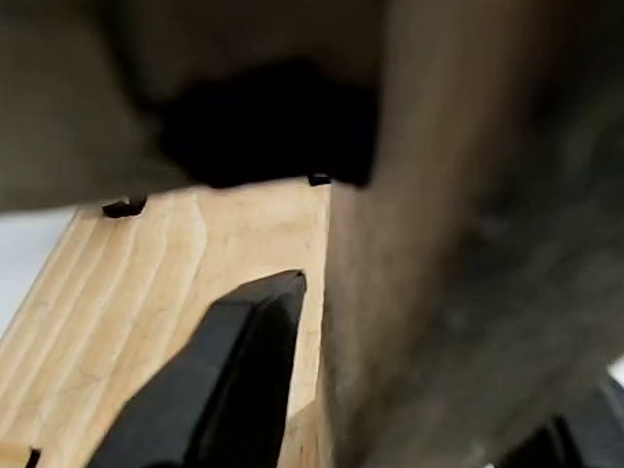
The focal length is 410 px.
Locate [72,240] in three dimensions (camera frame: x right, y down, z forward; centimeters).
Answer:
(-13.0, 0.4, 25.1)

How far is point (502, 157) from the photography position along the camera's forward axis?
0.030 m

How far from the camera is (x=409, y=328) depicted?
0.144ft

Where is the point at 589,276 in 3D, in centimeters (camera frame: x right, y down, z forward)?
(2.5, 0.4, 3.5)

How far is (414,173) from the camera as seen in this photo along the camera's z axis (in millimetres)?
37

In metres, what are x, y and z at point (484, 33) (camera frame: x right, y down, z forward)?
(0.014, -0.016, 0.031)

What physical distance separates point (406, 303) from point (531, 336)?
1.4 centimetres

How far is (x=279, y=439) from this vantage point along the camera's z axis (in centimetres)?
7.9

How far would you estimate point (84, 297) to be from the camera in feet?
0.714

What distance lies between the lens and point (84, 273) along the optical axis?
0.229 meters

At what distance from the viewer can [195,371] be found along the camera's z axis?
0.063 m

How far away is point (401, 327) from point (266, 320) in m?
0.034

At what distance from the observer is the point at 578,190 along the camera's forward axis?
29 mm

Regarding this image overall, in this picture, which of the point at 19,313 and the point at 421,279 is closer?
the point at 421,279

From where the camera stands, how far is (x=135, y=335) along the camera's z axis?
0.630 feet

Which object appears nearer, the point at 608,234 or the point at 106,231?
the point at 608,234

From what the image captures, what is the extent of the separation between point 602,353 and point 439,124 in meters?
0.032

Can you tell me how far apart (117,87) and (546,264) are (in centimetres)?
4.5

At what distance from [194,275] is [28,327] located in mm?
78

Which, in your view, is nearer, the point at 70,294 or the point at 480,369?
the point at 480,369
